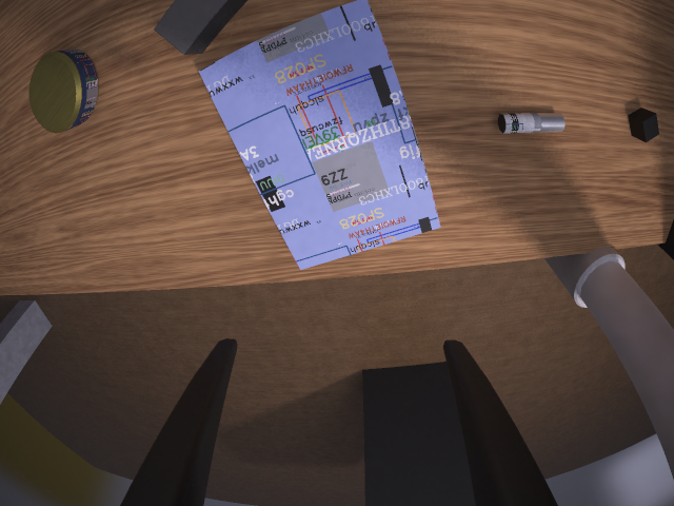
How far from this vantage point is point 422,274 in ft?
3.868

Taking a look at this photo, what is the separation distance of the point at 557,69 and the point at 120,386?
2.519 m

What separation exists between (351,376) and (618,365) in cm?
184.5

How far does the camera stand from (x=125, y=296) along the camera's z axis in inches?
51.24

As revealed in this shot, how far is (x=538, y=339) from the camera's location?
1.390 metres

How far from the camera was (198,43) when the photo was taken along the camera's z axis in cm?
20.9

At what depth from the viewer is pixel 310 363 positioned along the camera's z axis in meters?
1.481

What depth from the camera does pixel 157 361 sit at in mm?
1560

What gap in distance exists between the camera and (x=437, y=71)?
242 millimetres

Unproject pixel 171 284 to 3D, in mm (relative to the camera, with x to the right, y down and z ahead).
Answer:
(-208, 39, 379)

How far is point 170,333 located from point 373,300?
975mm

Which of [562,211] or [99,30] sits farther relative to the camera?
[562,211]

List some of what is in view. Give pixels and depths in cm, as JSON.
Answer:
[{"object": "battery", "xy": [531, 122], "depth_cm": 24.2}, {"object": "can", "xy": [63, 90], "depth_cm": 21.0}, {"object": "book", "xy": [326, 135], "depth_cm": 25.3}, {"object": "box", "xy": [196, 22], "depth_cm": 19.0}, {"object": "block", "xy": [643, 124], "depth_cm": 21.8}]

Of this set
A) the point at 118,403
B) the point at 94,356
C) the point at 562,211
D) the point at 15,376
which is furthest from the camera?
the point at 118,403

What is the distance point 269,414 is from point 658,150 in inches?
80.62

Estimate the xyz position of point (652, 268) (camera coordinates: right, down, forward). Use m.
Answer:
(1.596, 0.077, 1.136)

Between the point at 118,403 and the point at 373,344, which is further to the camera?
the point at 118,403

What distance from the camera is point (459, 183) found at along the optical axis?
29.8 centimetres
